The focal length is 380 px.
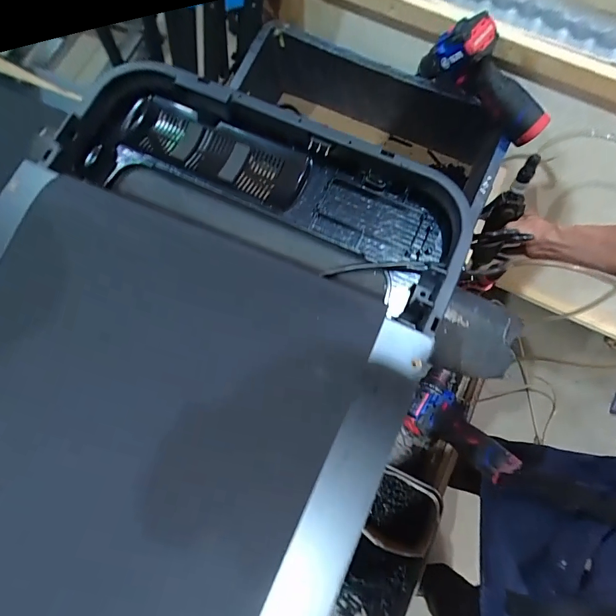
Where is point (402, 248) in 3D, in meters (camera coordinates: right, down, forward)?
(0.111, -0.071, 0.447)

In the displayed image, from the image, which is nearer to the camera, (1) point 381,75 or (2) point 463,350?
(2) point 463,350

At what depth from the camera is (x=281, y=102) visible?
813 mm

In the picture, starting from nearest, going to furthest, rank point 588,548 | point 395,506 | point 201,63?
1. point 588,548
2. point 395,506
3. point 201,63

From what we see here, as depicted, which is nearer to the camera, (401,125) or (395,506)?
(395,506)

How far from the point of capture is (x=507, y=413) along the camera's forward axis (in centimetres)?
123.6

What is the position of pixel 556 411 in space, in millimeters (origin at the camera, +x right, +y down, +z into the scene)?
(801, 335, 1225)

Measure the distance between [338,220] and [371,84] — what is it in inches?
16.38

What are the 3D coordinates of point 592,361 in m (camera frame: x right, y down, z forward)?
(1.011, 0.189, 1.348)

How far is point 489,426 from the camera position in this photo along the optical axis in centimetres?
123.9

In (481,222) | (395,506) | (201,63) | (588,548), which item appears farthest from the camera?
(201,63)

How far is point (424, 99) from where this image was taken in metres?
0.679

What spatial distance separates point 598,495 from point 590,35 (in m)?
1.188

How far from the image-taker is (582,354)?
1343 millimetres

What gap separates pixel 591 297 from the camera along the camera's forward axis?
4.052 ft

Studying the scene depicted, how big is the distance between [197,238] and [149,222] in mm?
58

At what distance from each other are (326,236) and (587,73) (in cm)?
48.6

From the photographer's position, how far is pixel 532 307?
50.32 inches

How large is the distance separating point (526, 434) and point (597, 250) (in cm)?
88.9

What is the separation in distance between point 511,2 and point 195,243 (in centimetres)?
136.0

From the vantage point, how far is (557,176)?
78.7cm

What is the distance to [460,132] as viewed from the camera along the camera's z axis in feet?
2.297

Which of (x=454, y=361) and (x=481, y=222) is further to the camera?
(x=481, y=222)
